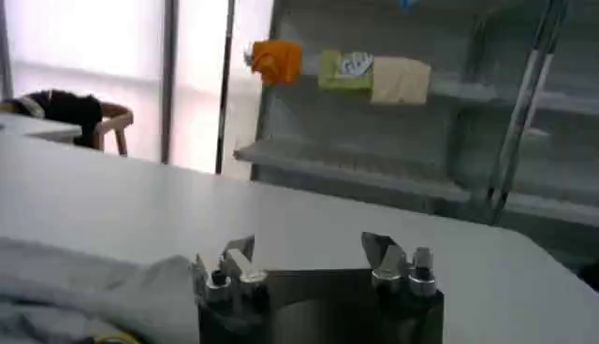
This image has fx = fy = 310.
Operator: Depth estimate for the spot at pixel (503, 48), please. In cm, please. A rough figure will do. Use a full sentence.
Robot: Along the camera's viewing axis, the spot at pixel (503, 48) is 109 cm out.
Operator: Estimate how far from the lens the spot at pixel (560, 150) is. In cm, please. A rough figure will do. Use a full sentence.
Robot: The camera depth at the spot at pixel (560, 150) is 133 cm.
Operator: Does the gap between the lens and the spot at pixel (558, 144) exceed 290 cm? Return a boolean.
Robot: False
Operator: Depth-wise, the spot at pixel (24, 50) or the spot at pixel (91, 244): which comes first? Use a full sentence.
Robot: Between the spot at pixel (24, 50) and the spot at pixel (91, 244), the lens is nearest to the spot at pixel (91, 244).
Operator: Relative to the camera, is the spot at pixel (229, 32) nearer than the spot at pixel (388, 230)? Return a boolean.
Robot: False
